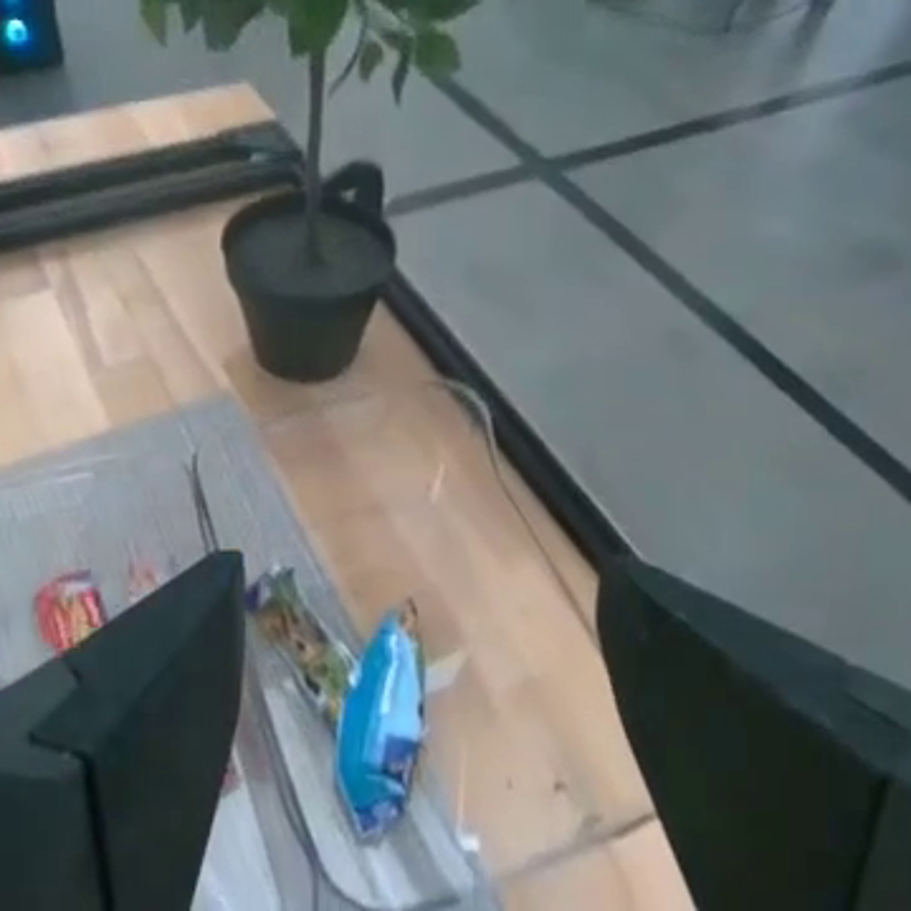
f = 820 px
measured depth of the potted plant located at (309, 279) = 0.563 meters
